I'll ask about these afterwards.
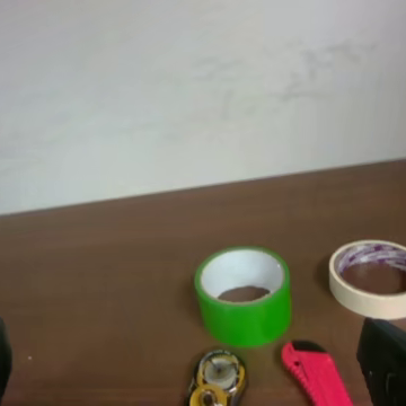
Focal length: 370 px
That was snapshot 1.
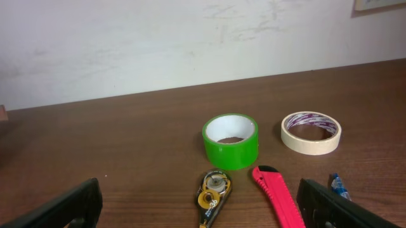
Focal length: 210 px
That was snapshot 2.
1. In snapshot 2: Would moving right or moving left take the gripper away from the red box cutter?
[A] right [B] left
[B] left
